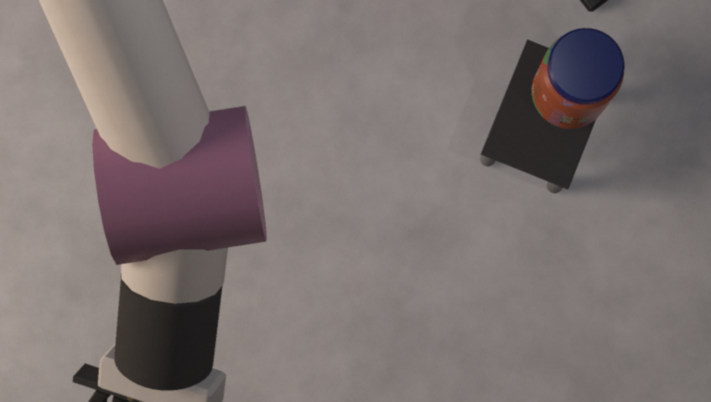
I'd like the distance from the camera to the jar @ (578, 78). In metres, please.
~1.31m
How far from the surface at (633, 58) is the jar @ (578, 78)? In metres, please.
~0.21m
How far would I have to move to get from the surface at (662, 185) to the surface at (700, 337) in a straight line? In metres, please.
~0.14m
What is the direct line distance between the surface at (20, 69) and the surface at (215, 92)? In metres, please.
~0.18m
